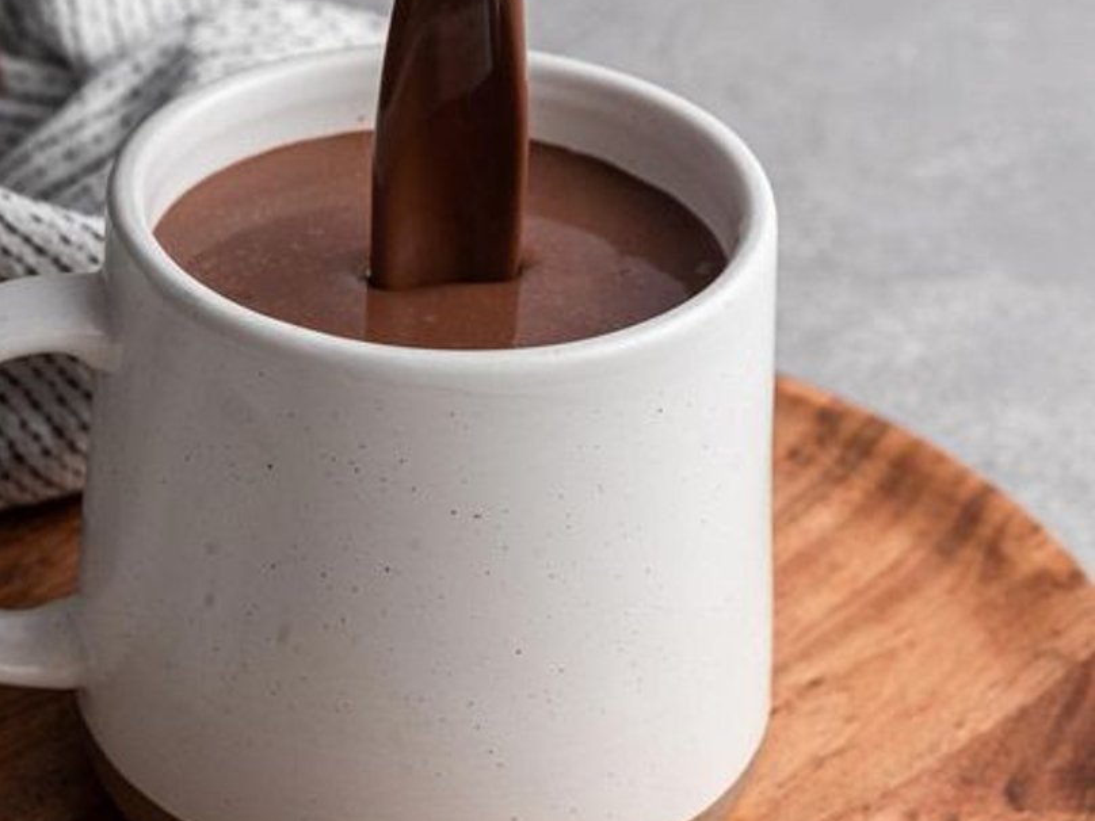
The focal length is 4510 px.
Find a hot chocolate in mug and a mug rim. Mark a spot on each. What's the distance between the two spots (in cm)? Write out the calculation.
Hot chocolate in mug: at (384, 543), depth ≈ 57.4 cm
Mug rim: at (438, 356), depth ≈ 56.5 cm
Offset across the image ≈ 2.5 cm
Depth offset = 57.4 - 56.5 = 0.9 cm
Total distance = sqrt(offset across the image^2 + depth offset^2) = sqrt(2.5^2 + 0.9^2) = 2.7 cm
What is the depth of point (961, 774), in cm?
63.3
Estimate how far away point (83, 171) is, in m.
0.718
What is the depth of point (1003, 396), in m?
0.781
